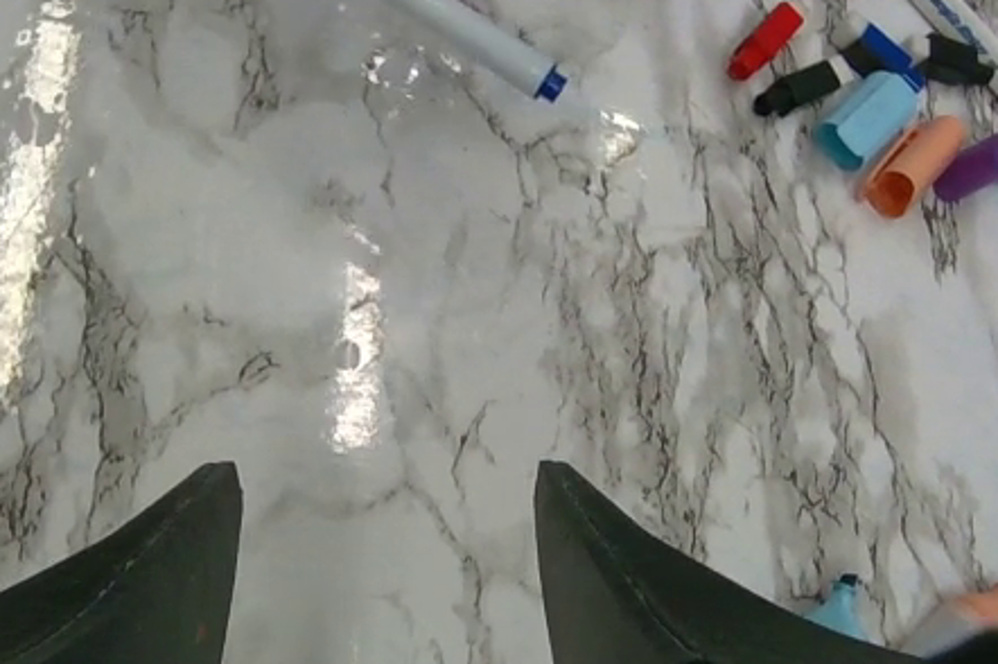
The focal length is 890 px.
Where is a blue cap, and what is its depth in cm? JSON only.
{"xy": [863, 125], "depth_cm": 32.5}
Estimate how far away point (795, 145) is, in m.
0.337
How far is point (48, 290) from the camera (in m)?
0.262
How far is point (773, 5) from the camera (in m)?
0.348
